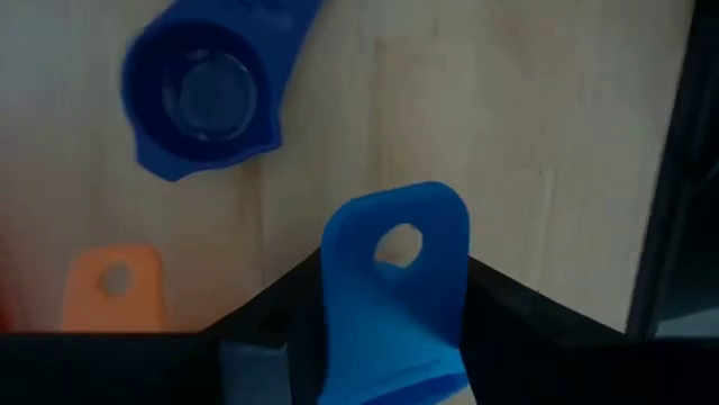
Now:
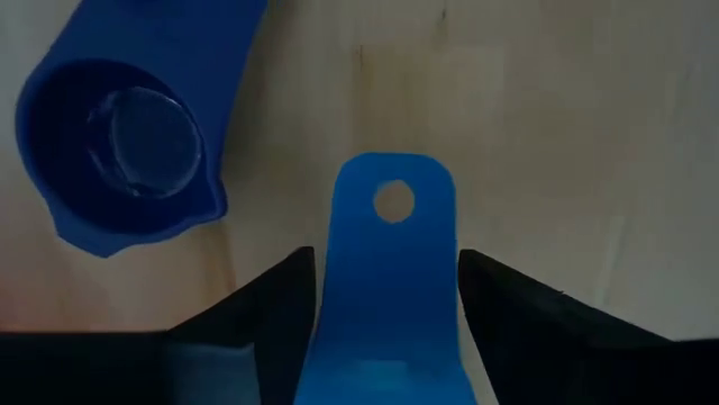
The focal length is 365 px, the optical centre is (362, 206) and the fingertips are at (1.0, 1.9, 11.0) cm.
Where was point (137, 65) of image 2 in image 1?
[235, 30]
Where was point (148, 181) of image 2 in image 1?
[209, 126]
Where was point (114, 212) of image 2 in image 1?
[184, 145]
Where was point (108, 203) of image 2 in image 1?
[179, 138]
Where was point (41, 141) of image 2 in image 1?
[139, 78]
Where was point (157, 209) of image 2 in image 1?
[219, 146]
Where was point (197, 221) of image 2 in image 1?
[259, 150]
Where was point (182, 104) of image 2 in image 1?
[256, 66]
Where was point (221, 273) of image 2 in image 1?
[251, 214]
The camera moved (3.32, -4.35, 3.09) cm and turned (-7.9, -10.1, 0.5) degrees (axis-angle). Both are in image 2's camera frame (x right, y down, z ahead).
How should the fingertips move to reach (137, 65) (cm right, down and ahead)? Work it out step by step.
Match in image 1: (235, 30)
Lens distortion: small
Without the rotation = (235, 30) rotated by (7.9, 10.1, -0.5) degrees = (295, -26)
Parallax in x = 295 - 137 = 158 px
Pixels from centre = 295 - 362 = -67 px
Depth = (focal length * move right - pixels from centre * move ahead) / parallax = (365 * 3.32 - (-67) * 3.09) / 158 = (1211.8 - (-207.03)) / 158 = 1418.83 / 158 = 9.0 cm
Right of the camera = (x - centre x) * depth / focal length = (137 - 362) * 9.0 / 365 = -5.5 cm
Down from the camera = (y - centre y) * depth / focal length = (65 - 206) * 9.0 / 365 = -3.5 cm
From the fingertips = (right, down, depth) - fingertips = (-5.5, -3.5, 9.0) - (1.0, 1.9, 11.0) = (-6.5, -5.4, -2.0) cm
Would closing now pinch that exact spot? no
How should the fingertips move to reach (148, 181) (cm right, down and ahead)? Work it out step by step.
Match in image 1: (209, 126)
Lens distortion: small
Without the rotation = (209, 126) rotated by (7.9, 10.1, -0.5) degrees = (275, 78)
Parallax in x = 275 - 148 = 127 px
Pixels from centre = 275 - 362 = -87 px
Depth = (focal length * move right - pixels from centre * move ahead) / parallax = (365 * 3.32 - (-87) * 3.09) / 127 = (1211.8 - (-268.83)) / 127 = 1480.63 / 127 = 11.7 cm
Right of the camera = (x - centre x) * depth / focal length = (148 - 362) * 11.7 / 365 = -6.9 cm
Down from the camera = (y - centre y) * depth / focal length = (181 - 206) * 11.7 / 365 = -0.8 cm
From the fingertips = (right, down, depth) - fingertips = (-6.9, -0.8, 11.7) - (1.0, 1.9, 11.0) = (-7.9, -2.7, 0.7) cm
Would closing now pinch that exact spot? no
